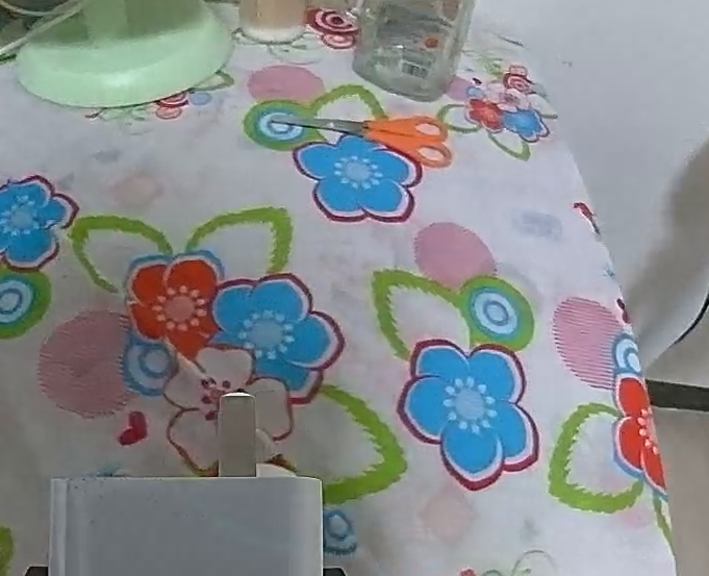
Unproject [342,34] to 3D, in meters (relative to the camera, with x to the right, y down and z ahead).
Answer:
(0.000, -0.225, 0.543)

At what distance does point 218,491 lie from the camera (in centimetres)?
9.7

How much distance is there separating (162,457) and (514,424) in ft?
0.611

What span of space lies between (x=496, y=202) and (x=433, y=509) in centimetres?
22.5

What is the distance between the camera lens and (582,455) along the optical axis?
0.334m

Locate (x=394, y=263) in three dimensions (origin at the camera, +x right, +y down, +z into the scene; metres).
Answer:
(0.024, -0.015, 0.386)

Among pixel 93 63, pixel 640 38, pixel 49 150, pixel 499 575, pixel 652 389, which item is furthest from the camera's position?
pixel 652 389

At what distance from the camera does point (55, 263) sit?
346mm

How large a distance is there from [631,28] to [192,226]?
1.687ft

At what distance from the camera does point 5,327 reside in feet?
1.029

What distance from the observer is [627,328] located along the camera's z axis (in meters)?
0.399

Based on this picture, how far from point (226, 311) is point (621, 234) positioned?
2.208ft

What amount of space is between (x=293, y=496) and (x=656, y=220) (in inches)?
33.42

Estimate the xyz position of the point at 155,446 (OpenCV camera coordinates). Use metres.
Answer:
(-0.095, 0.075, 0.290)

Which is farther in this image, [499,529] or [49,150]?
[49,150]

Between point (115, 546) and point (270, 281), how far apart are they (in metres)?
0.277

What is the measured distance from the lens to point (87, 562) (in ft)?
0.285

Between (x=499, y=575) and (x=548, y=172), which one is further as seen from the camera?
(x=548, y=172)

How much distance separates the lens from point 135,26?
47.0 centimetres

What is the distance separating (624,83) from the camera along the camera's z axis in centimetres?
65.1

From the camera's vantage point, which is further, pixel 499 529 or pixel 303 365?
pixel 303 365

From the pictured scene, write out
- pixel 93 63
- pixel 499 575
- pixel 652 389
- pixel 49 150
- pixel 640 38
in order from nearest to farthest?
pixel 499 575 < pixel 49 150 < pixel 93 63 < pixel 640 38 < pixel 652 389

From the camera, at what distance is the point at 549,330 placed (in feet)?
1.249
